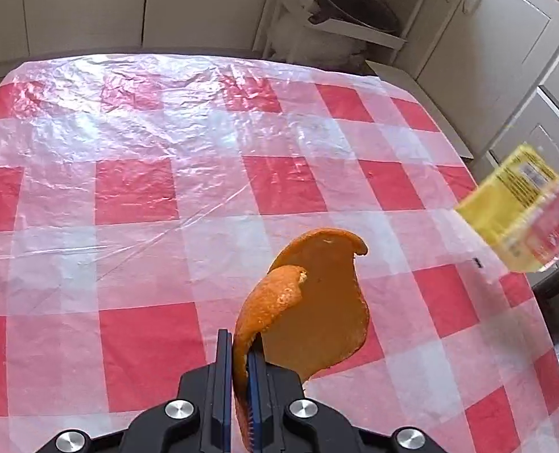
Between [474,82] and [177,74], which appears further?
[474,82]

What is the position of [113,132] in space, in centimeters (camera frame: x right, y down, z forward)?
(-12.7, -7.6, 24.5)

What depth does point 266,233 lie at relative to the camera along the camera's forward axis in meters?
0.237

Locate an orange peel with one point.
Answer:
(321,314)

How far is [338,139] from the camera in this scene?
32.6 centimetres

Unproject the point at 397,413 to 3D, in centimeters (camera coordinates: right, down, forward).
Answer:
(7.7, 11.4, 18.9)

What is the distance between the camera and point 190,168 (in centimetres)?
24.8

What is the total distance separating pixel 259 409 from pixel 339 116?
12.87 inches

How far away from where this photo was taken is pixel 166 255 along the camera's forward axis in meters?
0.203

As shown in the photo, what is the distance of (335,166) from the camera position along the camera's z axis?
0.302 metres

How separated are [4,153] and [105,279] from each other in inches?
5.50

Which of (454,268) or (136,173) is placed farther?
(454,268)

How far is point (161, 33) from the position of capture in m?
0.949

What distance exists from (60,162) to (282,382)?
0.728 feet

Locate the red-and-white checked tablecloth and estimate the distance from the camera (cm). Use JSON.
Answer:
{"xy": [133, 201], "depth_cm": 21.7}

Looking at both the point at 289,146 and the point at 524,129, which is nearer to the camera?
the point at 289,146

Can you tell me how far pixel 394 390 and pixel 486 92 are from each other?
85.4cm

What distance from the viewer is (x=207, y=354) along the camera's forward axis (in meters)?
0.177

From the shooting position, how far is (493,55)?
69.8 cm
